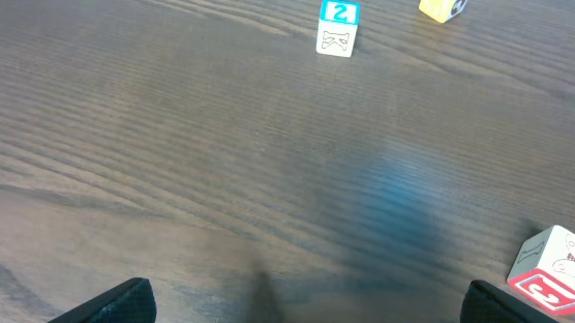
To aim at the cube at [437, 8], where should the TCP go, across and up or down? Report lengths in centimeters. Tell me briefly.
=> Shift 12.0 centimeters right and 7.7 centimeters up.
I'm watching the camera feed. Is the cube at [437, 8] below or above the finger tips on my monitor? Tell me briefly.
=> The cube at [437, 8] appears above the finger tips in the photo.
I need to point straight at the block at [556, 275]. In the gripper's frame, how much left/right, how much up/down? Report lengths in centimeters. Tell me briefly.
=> Move the gripper 12.3 centimeters right and 4.2 centimeters down.
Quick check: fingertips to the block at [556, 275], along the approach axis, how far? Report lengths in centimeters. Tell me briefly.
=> Approximately 5.5 centimeters.
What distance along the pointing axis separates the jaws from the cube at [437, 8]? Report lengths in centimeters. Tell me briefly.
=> Approximately 26.9 centimeters.
